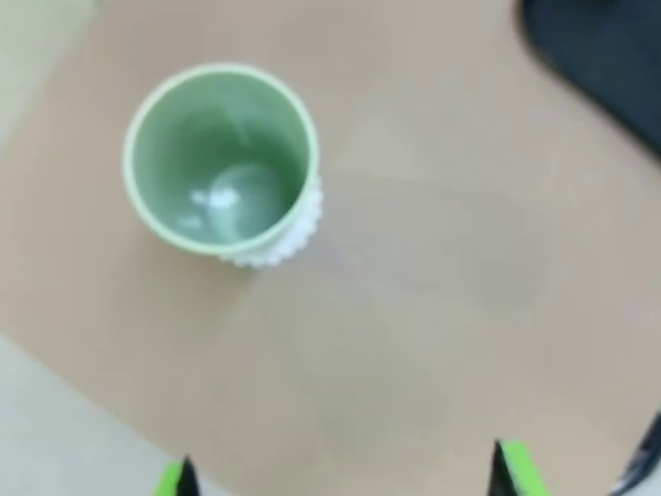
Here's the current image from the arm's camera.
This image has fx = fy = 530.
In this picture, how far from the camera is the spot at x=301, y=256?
15.3 inches
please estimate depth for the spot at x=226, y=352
15.0 inches
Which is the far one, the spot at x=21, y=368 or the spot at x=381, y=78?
the spot at x=21, y=368
